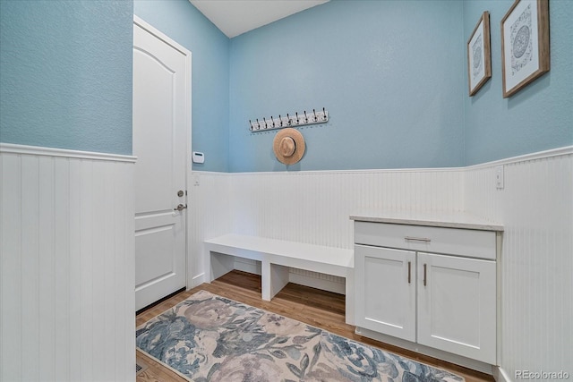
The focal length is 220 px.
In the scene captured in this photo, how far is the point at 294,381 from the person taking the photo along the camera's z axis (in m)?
1.13

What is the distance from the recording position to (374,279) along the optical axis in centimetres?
138

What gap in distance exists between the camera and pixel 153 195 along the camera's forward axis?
6.10ft

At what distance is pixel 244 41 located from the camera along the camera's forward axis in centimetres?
256

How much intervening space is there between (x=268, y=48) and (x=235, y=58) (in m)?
0.47

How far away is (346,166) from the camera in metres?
2.06

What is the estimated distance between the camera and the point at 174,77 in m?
2.02

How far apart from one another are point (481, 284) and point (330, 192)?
3.97 ft

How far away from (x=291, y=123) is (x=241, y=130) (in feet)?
2.18

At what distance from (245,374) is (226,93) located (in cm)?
267

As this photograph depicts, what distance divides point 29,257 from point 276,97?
2.19 meters

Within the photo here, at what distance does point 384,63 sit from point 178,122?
1949mm

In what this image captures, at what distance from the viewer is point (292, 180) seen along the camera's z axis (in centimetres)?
225

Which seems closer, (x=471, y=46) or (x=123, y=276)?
(x=123, y=276)

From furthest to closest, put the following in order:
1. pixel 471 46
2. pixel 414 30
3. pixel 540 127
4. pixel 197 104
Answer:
pixel 197 104
pixel 414 30
pixel 471 46
pixel 540 127

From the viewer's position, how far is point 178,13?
2.05m

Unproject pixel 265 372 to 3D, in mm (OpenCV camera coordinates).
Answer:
(-115, 994, 1185)

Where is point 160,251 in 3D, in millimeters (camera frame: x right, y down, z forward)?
(-1116, 540, 1921)

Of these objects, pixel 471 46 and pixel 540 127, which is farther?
pixel 471 46

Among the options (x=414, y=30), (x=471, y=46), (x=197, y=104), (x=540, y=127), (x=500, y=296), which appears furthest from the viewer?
(x=197, y=104)

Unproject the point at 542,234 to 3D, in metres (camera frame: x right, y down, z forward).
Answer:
(1.01, 0.17, 0.86)

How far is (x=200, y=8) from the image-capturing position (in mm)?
2219

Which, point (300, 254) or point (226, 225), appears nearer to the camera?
point (300, 254)
